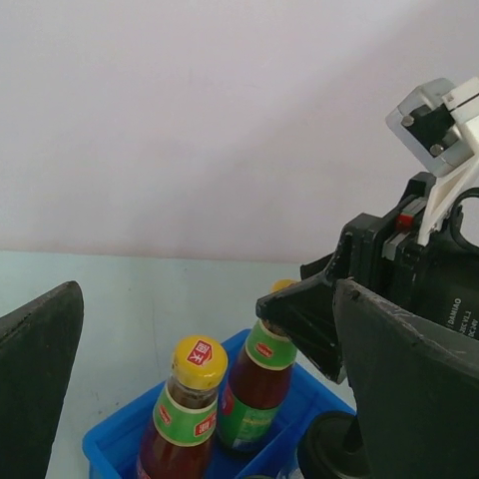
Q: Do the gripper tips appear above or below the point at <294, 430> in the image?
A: above
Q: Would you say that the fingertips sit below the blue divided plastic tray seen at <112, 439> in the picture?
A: no
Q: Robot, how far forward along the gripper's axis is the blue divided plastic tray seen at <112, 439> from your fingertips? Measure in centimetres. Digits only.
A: 0.8
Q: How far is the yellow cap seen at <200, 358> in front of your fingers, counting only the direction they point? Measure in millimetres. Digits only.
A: 24
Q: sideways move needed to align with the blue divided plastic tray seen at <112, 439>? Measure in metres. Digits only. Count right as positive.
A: -0.074
